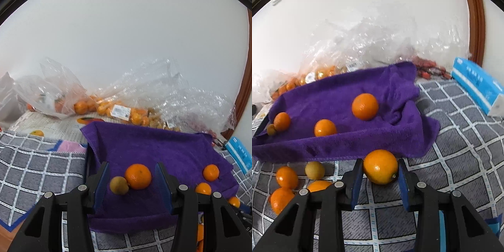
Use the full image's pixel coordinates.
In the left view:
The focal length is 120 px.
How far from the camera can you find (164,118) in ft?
1.16

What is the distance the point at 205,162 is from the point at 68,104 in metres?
0.40

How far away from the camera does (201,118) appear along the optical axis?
332 millimetres

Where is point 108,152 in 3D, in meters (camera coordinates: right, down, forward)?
(-0.036, 0.051, 0.230)

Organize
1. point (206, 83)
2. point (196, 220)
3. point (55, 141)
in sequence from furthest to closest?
point (206, 83)
point (55, 141)
point (196, 220)

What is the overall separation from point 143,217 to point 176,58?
0.47m

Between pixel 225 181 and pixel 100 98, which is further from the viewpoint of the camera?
pixel 100 98

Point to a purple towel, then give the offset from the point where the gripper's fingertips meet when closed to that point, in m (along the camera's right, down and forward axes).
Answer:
(154, 147), offset (0.060, 0.007, 0.149)

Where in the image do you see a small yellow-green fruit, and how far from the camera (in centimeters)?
(118,185), 14.9 centimeters

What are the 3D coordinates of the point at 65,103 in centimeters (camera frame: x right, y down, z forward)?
(-15.5, -6.1, 27.4)

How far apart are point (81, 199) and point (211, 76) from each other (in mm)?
597

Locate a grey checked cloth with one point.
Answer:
(28, 171)

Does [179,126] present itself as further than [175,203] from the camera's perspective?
Yes

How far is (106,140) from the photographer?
24.8cm

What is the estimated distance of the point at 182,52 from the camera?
1.163 ft

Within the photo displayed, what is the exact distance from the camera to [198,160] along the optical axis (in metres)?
0.26

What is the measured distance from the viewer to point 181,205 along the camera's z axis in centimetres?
5.6

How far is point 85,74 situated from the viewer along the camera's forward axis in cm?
37.6

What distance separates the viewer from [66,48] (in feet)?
1.04

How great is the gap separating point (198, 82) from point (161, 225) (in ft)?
1.69
